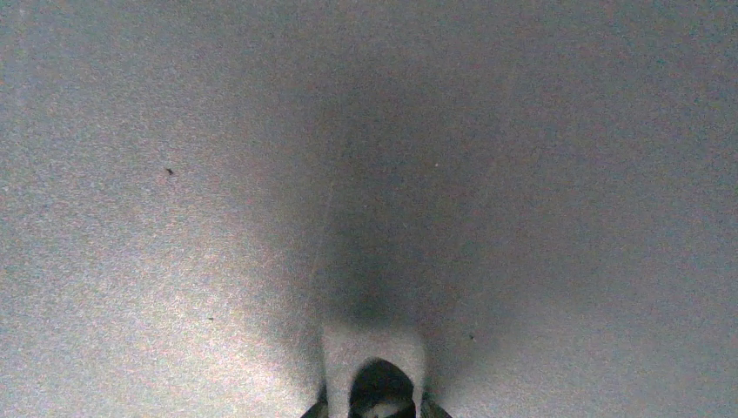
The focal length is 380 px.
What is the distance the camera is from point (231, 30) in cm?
8.5

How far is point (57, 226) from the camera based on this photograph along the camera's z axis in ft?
0.313

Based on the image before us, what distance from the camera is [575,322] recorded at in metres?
0.103

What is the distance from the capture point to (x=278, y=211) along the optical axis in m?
0.095

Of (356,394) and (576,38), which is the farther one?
(356,394)

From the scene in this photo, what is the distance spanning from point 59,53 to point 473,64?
96 millimetres

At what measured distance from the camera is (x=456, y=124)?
9.1 cm

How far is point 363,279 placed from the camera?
100mm

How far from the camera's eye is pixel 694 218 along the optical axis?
9.7cm

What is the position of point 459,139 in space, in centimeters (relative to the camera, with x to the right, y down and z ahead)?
(2.3, -1.7, 9.2)

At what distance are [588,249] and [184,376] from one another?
11.6 centimetres

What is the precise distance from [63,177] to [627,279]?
0.149 metres

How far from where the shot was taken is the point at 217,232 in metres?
0.096

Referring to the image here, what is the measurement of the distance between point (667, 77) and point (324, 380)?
0.384ft

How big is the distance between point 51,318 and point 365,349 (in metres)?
0.086

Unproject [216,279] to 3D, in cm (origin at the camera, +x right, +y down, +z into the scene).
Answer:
(-3.9, 1.8, 9.9)

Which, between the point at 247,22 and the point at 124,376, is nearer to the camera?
the point at 247,22

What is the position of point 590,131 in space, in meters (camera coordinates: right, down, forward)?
(0.055, -0.019, 0.092)

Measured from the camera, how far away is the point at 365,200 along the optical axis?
9.5 cm

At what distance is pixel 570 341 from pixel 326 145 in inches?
3.38

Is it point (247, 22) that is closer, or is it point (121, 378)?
point (247, 22)
